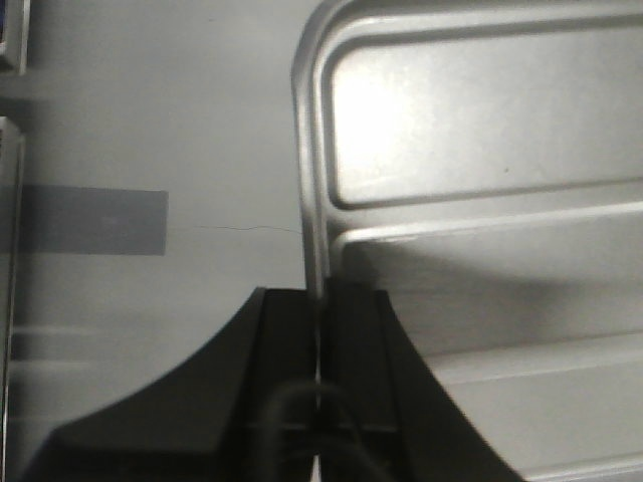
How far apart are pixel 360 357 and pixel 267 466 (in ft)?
0.08

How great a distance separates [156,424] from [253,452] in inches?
0.67

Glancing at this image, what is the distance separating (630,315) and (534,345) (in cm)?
3.0

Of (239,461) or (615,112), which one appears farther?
(615,112)

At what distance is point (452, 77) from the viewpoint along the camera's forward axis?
12.9 cm

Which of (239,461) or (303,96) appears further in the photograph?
(303,96)

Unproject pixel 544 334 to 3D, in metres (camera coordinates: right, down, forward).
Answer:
(0.068, 0.034, 0.146)

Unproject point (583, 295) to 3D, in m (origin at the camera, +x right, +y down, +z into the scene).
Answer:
(0.079, 0.022, 0.144)

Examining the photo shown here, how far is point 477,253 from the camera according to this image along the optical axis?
13.7cm

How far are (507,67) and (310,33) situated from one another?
0.173ft

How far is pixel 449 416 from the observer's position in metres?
0.07

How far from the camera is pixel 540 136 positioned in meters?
0.13

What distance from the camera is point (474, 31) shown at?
5.01 inches

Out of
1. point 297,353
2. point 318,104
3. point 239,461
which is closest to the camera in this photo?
point 239,461

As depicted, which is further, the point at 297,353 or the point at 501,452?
the point at 501,452

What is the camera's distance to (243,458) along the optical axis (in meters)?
0.07

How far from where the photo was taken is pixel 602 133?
0.442 ft

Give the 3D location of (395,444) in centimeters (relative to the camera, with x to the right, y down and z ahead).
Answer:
(1.2, 3.1, 6.9)

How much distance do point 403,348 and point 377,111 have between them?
0.204 feet

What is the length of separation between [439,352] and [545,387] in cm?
3.6

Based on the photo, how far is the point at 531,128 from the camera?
0.13 m

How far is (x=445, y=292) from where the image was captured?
0.14 m

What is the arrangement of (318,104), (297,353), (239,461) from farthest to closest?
(318,104) → (297,353) → (239,461)
